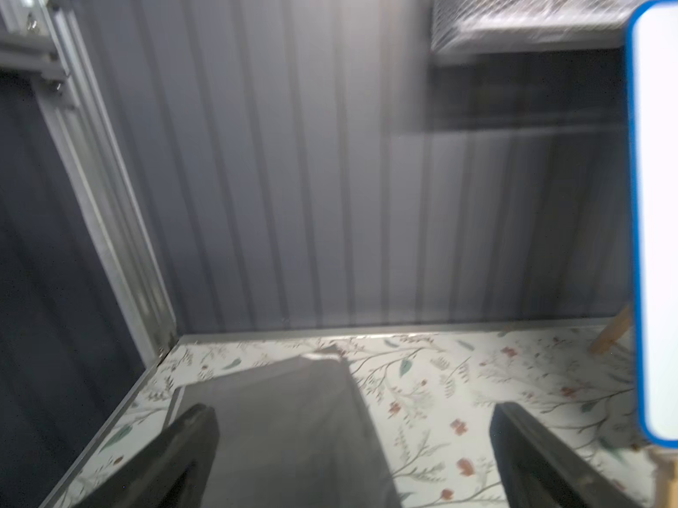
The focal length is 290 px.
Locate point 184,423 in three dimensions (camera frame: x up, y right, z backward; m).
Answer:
(-0.045, -0.043, -0.083)

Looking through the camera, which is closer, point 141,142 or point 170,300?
point 141,142

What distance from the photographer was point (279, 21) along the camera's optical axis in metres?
0.336

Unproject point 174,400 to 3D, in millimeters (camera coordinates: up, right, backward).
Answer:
(-171, -204, -370)

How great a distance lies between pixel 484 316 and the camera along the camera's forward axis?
18.97 inches

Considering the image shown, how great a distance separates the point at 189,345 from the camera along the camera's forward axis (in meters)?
0.463

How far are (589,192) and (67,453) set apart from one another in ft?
2.403

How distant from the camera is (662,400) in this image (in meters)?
0.198

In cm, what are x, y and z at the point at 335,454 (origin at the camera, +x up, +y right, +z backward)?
(-19.1, -0.3, -29.7)

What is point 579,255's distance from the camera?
17.01 inches

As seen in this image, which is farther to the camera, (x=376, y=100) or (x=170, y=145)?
(x=170, y=145)

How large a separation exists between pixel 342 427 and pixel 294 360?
119 mm

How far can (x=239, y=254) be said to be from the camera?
453mm

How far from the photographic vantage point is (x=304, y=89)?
36.1 centimetres

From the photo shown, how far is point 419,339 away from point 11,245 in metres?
0.491

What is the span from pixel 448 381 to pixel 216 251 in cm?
37.0

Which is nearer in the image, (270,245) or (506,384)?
(506,384)

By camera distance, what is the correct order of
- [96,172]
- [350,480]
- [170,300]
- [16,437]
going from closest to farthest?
[350,480]
[16,437]
[96,172]
[170,300]

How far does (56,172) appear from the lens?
0.360 meters

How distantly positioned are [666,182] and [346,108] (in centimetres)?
30.6

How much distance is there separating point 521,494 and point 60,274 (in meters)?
0.476

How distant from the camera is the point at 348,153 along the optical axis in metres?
0.388

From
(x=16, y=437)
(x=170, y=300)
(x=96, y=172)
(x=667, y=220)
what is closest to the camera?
(x=667, y=220)
